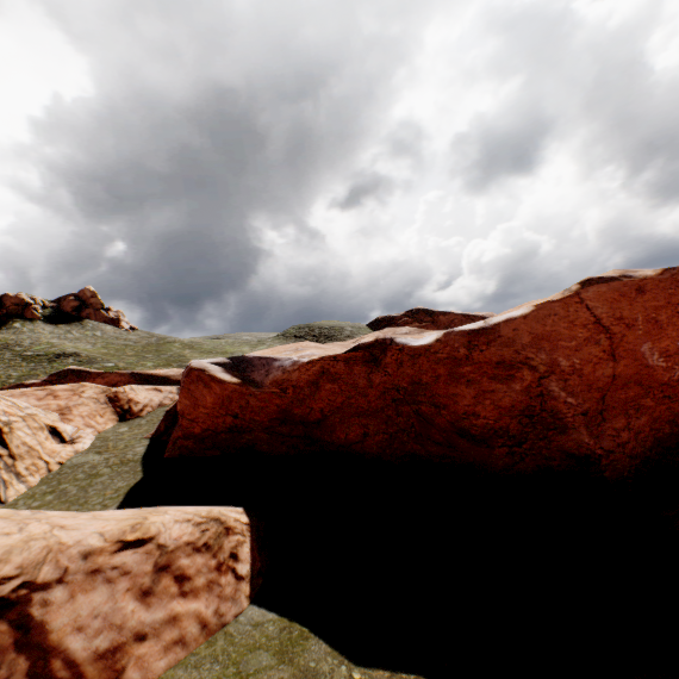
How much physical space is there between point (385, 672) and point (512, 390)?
1030cm

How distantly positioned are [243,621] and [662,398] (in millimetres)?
17469

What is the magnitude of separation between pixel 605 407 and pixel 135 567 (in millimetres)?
17554

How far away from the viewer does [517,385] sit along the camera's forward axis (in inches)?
592

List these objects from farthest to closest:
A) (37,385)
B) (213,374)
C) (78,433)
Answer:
(37,385)
(78,433)
(213,374)

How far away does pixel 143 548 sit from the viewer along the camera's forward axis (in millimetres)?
11194

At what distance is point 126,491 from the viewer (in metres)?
18.4

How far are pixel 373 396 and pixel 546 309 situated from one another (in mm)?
8209

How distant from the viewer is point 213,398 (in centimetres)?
2022

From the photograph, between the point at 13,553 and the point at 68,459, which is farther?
the point at 68,459

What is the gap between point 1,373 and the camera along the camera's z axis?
138 ft

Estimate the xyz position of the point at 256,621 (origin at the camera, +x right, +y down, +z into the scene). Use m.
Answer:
(-2.32, 7.92, 10.63)

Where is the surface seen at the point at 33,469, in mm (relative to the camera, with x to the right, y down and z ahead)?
(-16215, 6968, 20230)

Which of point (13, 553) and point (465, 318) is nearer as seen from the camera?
point (13, 553)

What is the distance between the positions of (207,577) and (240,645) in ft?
6.92

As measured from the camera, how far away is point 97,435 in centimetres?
2645

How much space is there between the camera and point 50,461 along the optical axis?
844 inches

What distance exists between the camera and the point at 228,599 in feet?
36.3

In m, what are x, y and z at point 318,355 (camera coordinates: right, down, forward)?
(-1.07, 0.87, 19.61)

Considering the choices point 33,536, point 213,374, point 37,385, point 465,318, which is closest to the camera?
point 33,536

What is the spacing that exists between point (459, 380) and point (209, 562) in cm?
1113

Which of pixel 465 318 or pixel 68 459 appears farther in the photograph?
pixel 465 318

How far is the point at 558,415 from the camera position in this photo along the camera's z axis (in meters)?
15.3
